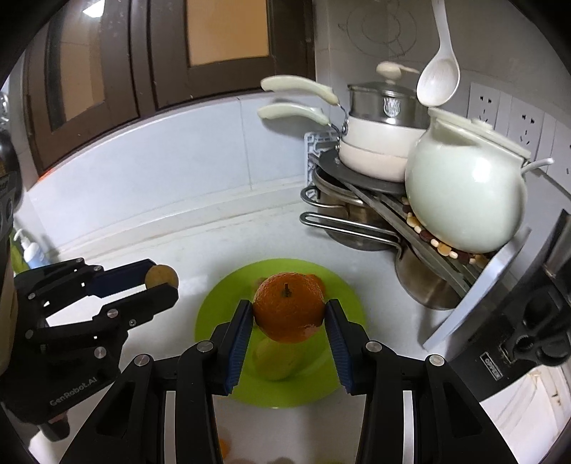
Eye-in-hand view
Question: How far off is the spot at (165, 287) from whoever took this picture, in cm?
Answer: 12.1 cm

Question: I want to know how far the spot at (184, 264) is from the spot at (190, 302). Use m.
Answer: 0.091 m

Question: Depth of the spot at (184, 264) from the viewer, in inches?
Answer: 14.6 in

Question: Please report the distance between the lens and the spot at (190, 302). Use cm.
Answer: 30.9 cm

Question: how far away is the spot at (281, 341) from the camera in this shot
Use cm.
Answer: 11.1 cm

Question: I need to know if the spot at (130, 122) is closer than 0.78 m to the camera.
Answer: yes

